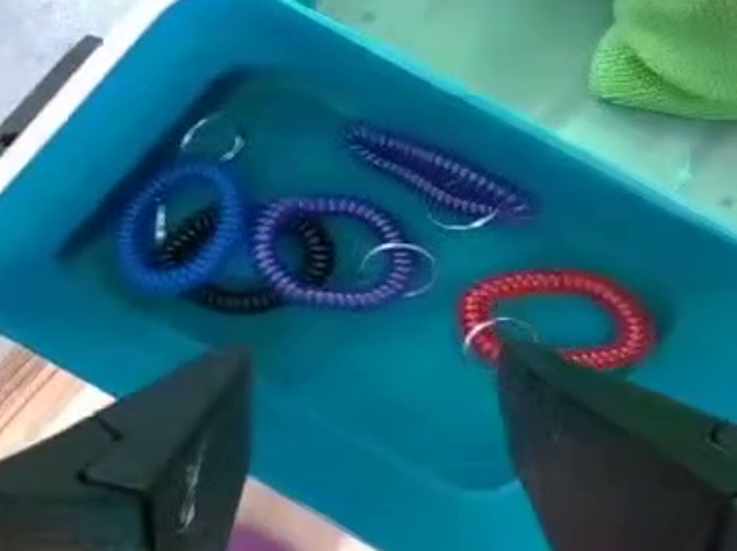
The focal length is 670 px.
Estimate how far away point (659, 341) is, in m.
0.217
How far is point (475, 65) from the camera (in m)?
0.222
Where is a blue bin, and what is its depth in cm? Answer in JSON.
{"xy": [378, 446], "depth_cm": 23.5}
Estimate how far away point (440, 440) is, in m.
0.235
